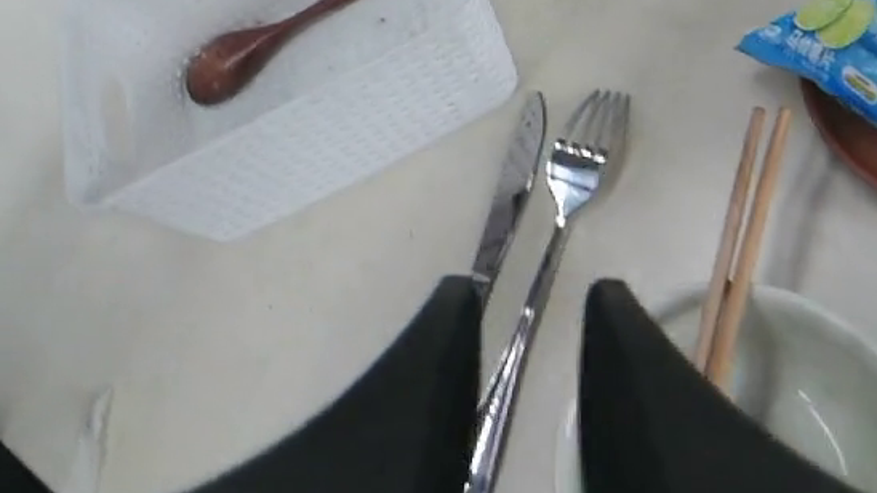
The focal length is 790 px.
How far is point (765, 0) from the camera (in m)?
0.395
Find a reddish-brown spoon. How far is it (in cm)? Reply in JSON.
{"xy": [226, 64], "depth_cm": 47.7}
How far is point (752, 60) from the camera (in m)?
0.383
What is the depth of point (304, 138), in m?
0.376
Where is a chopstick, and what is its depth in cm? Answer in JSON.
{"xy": [727, 296], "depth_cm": 28.6}
